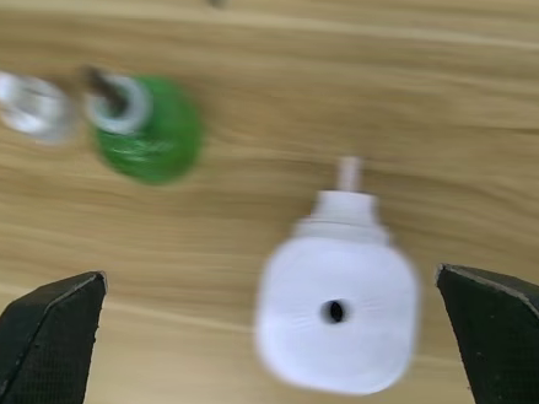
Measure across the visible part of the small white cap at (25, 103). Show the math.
Real size ≈ 2.5 cm
Opposite edges: (15, 129), (36, 77)
Size in pixels = √((36 - 15)² + (129 - 77)²) = 56 px
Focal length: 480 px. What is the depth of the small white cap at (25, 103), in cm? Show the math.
Distance = focal length × real size / size in pixels = 480 × 2.5 / 56 = 21.4 cm
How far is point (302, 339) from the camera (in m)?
0.16
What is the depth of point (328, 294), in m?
0.16
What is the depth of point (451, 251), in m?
0.20
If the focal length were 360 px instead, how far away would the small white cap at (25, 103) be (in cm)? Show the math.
Distance = focal length × real size / size in pixels = 360 × 2.5 / 56 = 16.1 cm
